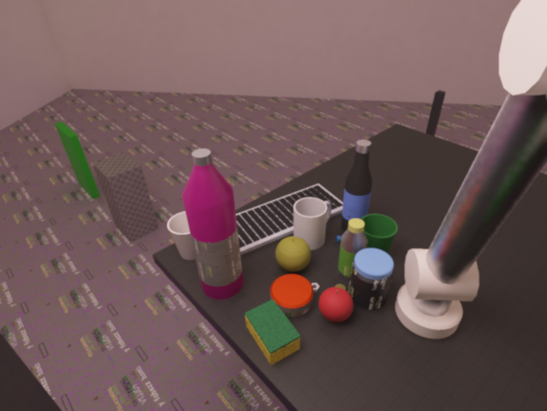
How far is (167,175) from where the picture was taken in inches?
104.04

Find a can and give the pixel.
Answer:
(292, 294)

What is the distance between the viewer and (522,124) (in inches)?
14.50

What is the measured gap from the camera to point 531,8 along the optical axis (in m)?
0.32

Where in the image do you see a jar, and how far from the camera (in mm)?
(370, 278), 669 mm

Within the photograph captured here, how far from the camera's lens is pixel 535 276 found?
2.545 feet

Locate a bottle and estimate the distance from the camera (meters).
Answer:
(357, 185), 0.813 meters

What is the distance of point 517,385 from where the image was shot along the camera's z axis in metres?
0.59

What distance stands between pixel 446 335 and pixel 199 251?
0.47 m

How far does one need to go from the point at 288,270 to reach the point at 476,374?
37.7 cm

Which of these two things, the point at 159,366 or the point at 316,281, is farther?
the point at 159,366

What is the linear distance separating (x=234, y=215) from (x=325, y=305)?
0.23 meters

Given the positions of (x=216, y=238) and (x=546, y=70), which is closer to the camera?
(x=546, y=70)

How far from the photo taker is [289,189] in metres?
1.06

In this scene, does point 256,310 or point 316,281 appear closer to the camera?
point 256,310

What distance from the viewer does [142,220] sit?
81.36 inches

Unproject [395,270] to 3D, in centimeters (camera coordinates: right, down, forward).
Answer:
(26.3, 13.9, 80.1)

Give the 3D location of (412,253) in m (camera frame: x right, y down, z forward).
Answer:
(0.242, 0.084, 0.645)

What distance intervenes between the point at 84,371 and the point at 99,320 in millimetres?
240

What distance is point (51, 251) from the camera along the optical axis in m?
2.04

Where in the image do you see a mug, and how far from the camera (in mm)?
[311,225], 814 mm
